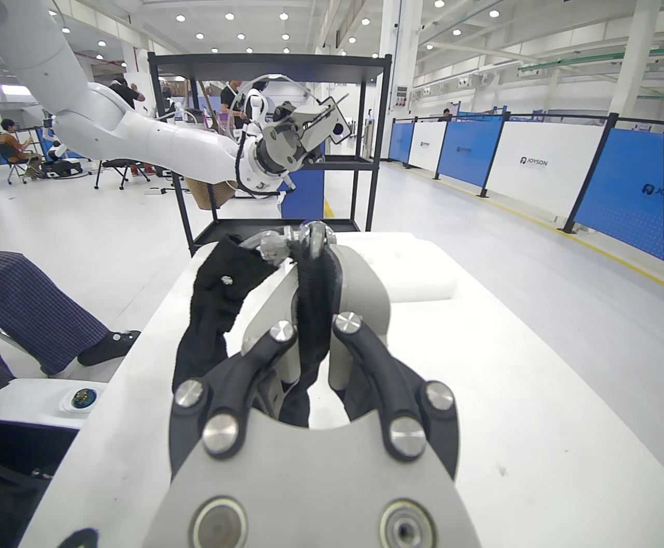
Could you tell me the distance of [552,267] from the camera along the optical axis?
178.3 centimetres

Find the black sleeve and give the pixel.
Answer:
(223, 291)

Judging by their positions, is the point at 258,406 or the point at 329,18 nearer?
the point at 258,406

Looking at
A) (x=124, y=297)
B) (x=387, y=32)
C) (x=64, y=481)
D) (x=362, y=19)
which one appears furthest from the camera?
(x=362, y=19)

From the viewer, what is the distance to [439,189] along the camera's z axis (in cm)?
377.8

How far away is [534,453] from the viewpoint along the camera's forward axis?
0.739ft

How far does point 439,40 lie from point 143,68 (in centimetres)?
547.2

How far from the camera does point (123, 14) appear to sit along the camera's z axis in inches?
143.90

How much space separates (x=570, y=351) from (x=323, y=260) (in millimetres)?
1592

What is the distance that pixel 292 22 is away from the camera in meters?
4.53

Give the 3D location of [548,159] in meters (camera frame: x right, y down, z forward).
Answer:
(2.491, -1.156, 2.541)

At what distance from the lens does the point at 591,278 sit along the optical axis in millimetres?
1655

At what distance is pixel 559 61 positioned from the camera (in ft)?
11.12

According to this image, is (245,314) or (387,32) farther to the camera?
(387,32)

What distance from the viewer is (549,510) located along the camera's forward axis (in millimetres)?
183

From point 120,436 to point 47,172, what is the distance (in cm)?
460.5

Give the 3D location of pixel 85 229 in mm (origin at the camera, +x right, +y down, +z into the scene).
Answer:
(-1866, -277, 1889)

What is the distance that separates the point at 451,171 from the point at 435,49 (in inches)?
109.62
